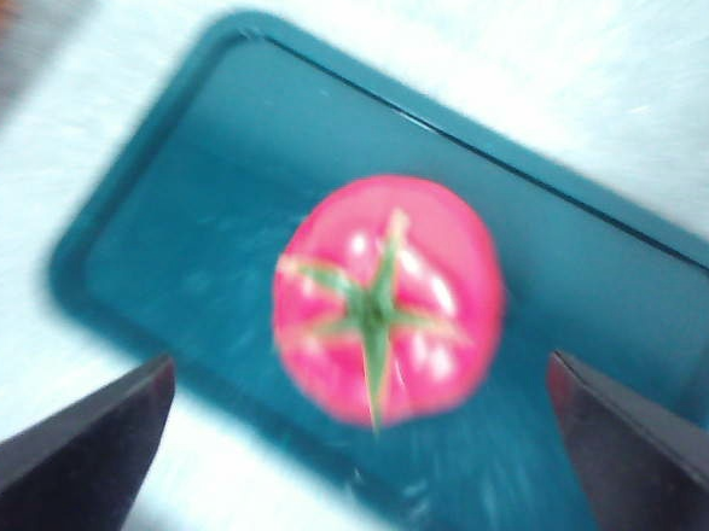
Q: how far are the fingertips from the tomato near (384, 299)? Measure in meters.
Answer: 0.034
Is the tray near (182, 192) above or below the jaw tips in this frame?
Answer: above
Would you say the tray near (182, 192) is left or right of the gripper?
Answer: left
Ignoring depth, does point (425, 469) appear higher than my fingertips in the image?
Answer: no
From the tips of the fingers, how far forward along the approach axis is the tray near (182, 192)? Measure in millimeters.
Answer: 122
